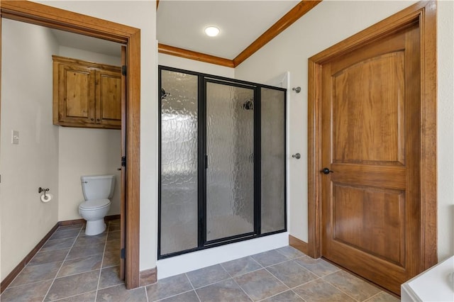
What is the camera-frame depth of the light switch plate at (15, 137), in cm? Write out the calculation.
Edge pixels: (15, 130), (15, 144)
True size parallel to the image plane ≈ 12.3 cm
Size in pixels = 144 - 130 = 14 px
Focal length ≈ 210 px
Distance from the camera = focal length · true size / size in pixels = 210 · 12.3 / 14 = 184.5 cm
